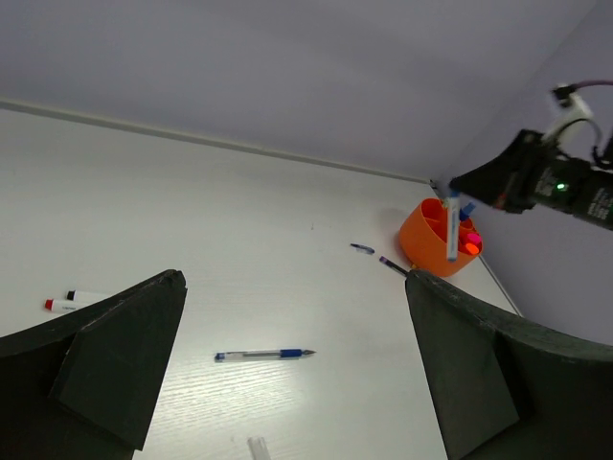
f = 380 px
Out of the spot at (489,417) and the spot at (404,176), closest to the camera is the spot at (489,417).
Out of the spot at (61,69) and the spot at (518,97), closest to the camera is the spot at (61,69).
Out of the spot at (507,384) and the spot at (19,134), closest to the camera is the spot at (507,384).
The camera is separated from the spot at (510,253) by 89.2 centimeters.
